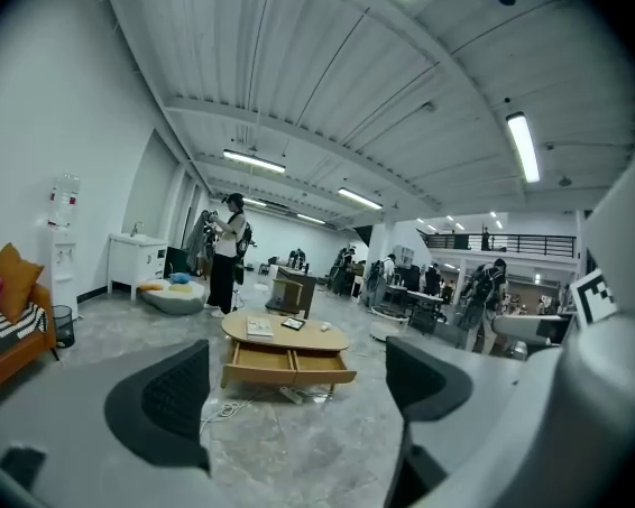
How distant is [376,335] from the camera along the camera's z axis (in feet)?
7.946

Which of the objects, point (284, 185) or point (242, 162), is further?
point (284, 185)

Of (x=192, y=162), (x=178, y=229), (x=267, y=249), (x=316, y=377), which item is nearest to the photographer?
(x=316, y=377)

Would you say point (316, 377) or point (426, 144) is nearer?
point (316, 377)

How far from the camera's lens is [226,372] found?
69.6 cm

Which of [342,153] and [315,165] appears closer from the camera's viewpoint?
[342,153]

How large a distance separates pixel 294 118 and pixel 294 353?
270.5cm

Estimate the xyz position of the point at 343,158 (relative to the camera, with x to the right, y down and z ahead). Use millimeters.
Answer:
(426, -1478, 2445)

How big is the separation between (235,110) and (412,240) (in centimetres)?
613.6

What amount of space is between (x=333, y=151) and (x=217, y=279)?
248.2 cm

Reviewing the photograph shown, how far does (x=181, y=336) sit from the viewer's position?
4.026 ft

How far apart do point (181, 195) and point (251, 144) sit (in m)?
2.649

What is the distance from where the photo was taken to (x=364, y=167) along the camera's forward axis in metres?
2.584

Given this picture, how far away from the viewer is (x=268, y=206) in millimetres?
5214

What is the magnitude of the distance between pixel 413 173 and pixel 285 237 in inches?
162.11

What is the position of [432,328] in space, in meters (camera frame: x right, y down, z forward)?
(2.490, 1.554, 3.121)

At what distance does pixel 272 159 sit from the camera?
319.5 centimetres

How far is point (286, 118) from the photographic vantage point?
1978 mm

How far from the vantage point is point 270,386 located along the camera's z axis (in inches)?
41.29

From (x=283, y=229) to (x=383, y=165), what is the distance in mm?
3728

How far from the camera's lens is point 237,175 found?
4.091 meters

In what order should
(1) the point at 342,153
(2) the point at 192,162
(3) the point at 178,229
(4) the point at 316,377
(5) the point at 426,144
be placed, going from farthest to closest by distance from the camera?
1. (3) the point at 178,229
2. (2) the point at 192,162
3. (1) the point at 342,153
4. (5) the point at 426,144
5. (4) the point at 316,377

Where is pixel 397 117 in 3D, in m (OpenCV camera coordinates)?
(0.983, -1.625, 1.632)
